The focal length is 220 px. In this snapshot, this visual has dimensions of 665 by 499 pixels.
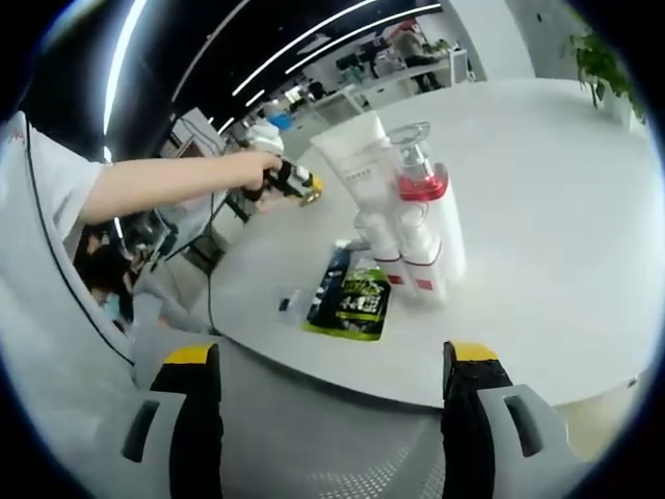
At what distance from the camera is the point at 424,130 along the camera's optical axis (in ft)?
0.404

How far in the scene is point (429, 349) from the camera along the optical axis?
0.604 ft

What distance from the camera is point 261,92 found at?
13.906 feet

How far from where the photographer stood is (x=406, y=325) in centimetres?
21.6

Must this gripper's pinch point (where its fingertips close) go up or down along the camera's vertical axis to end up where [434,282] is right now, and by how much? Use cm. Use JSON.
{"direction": "up", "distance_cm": 2.8}

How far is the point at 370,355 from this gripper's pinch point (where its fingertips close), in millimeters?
110

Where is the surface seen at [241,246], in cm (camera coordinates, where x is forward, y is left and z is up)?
(63.0, 26.6, 0.9)

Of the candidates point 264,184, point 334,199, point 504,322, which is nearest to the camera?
point 504,322

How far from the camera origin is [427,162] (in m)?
0.139

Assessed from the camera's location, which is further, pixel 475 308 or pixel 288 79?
pixel 288 79

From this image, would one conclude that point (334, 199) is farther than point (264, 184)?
Yes

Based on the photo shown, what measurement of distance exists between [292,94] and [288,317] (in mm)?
5797

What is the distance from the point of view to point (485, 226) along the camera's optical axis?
23.3 centimetres

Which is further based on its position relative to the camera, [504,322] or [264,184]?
[264,184]

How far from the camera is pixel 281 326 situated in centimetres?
31.7

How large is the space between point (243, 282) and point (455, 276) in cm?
43.2

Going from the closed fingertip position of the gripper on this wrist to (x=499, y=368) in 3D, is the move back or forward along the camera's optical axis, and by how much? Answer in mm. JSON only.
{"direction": "back", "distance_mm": 62}

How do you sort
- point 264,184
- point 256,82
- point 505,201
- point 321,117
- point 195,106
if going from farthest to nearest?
1. point 256,82
2. point 195,106
3. point 321,117
4. point 264,184
5. point 505,201

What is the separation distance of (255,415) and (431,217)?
0.317 m

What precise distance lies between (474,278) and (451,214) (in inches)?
3.83

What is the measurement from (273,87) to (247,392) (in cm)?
594.5

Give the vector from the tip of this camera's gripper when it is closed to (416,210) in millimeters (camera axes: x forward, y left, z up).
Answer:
(19, -51, 83)

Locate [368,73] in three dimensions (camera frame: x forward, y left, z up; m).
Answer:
(3.960, -0.930, 4.237)

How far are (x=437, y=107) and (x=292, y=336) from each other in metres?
0.825

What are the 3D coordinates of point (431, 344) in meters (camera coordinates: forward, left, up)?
(0.186, -0.101, -0.094)

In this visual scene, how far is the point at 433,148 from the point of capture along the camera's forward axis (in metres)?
0.421

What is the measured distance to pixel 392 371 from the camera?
7.46 inches
